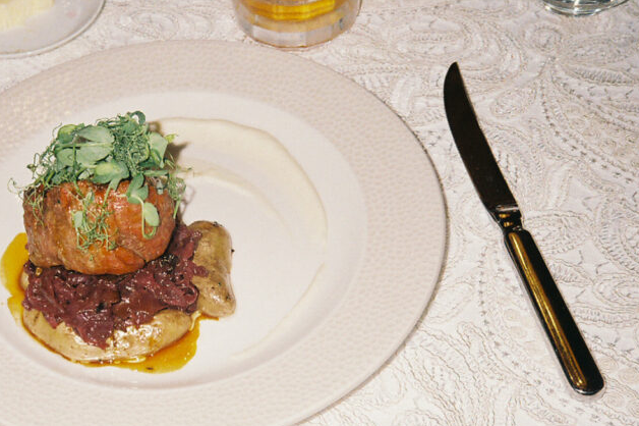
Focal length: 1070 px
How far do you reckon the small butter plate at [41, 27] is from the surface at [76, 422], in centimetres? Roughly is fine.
That's roughly 30 centimetres.
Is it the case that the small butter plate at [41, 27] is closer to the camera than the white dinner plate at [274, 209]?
No
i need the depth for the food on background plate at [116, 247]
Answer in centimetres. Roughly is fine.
That's 53 centimetres.
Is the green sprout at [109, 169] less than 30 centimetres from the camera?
No
